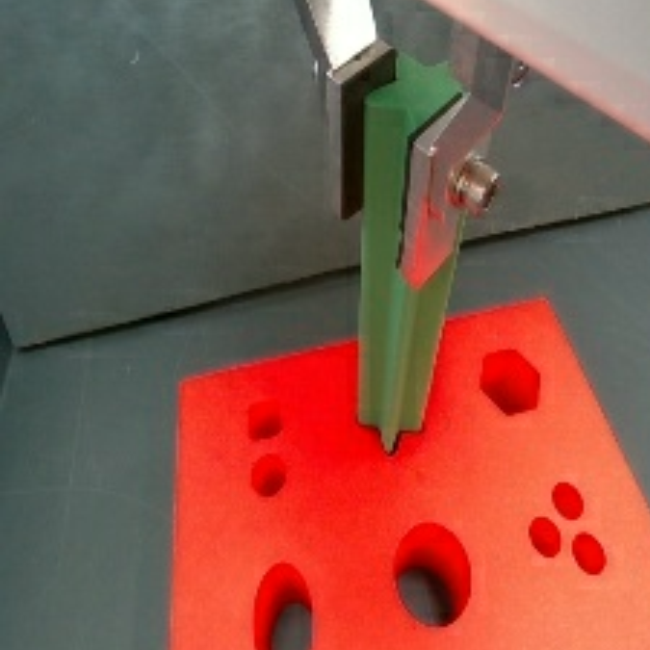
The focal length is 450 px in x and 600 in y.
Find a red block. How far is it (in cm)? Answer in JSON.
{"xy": [518, 489], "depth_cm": 22.7}
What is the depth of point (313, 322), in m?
0.345
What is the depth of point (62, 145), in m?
0.318
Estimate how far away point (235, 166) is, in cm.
34.1
